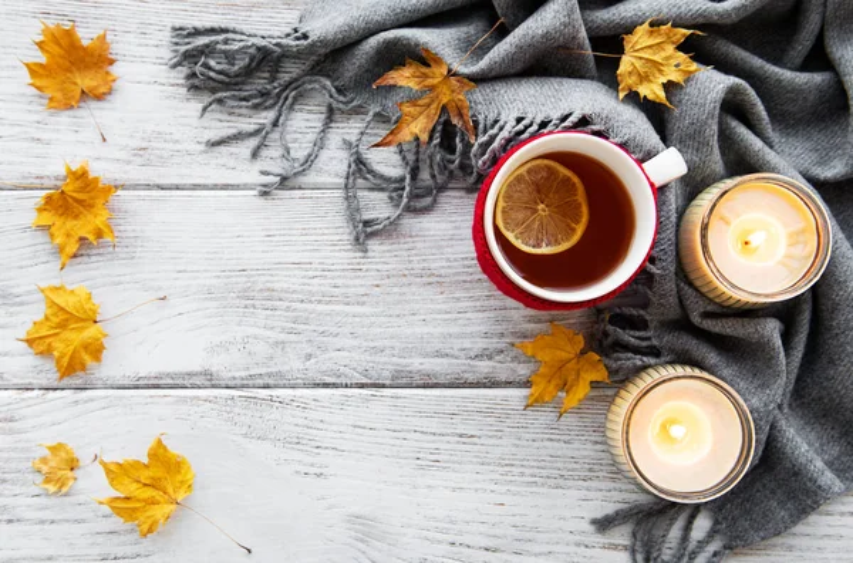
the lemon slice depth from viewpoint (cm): 51.2
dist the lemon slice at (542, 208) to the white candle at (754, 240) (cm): 10.8
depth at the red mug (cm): 49.7
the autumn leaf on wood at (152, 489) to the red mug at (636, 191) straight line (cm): 29.0
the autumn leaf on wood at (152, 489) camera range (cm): 53.2
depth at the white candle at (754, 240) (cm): 51.5
